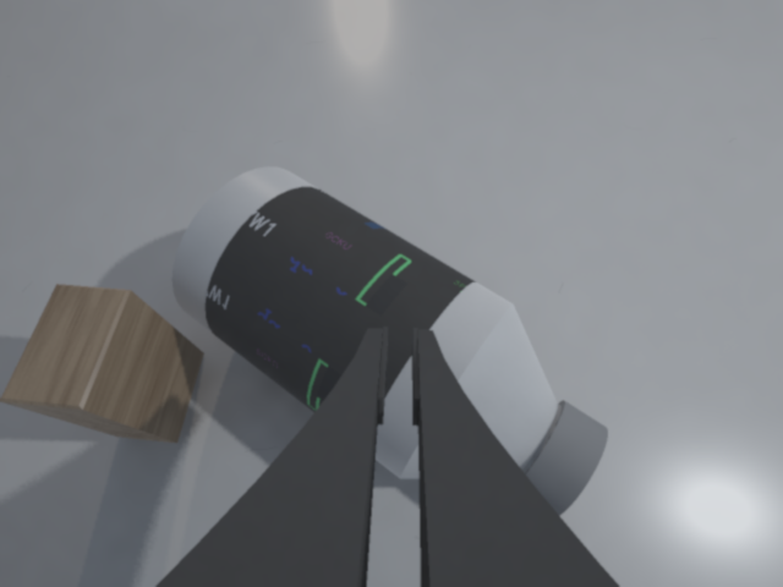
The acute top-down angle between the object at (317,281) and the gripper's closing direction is 34°.
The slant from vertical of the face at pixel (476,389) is 53°.
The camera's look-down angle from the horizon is 63°.
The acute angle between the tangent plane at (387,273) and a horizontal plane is 14°.
